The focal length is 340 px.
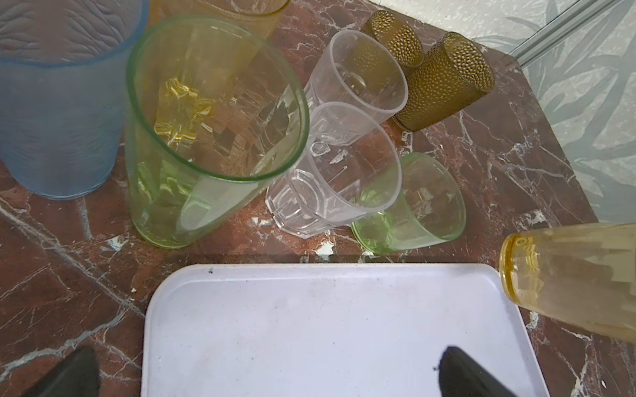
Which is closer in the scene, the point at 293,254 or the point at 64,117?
the point at 64,117

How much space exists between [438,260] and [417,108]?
0.539 feet

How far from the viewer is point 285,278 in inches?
10.96

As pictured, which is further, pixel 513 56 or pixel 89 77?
pixel 513 56

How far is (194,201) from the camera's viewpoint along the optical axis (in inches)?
5.76

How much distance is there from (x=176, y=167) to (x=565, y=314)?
326 mm

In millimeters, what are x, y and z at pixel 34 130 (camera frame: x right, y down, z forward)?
(-126, -28, 133)

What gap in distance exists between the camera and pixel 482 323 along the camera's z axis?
0.386 m

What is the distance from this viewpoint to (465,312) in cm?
37.9

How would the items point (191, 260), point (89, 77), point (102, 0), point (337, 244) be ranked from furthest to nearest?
point (337, 244), point (191, 260), point (102, 0), point (89, 77)

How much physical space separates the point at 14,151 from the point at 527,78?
35.38 inches

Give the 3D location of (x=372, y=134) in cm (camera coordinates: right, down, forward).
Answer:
(4.2, -4.9, 28.0)

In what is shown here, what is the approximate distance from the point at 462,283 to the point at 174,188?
1.122 ft

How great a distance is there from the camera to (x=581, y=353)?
46.6 centimetres

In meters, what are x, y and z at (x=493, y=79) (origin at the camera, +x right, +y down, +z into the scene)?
(0.191, -0.126, 0.401)

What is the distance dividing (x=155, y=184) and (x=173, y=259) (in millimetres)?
111

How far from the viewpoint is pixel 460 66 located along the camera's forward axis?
0.376 metres

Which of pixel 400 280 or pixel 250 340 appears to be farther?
pixel 400 280

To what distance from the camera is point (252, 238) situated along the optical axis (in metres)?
0.278

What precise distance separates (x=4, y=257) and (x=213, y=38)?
0.580 ft

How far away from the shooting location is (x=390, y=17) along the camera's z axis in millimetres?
379

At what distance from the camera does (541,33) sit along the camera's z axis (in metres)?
0.740

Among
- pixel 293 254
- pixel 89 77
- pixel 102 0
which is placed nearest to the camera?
pixel 89 77
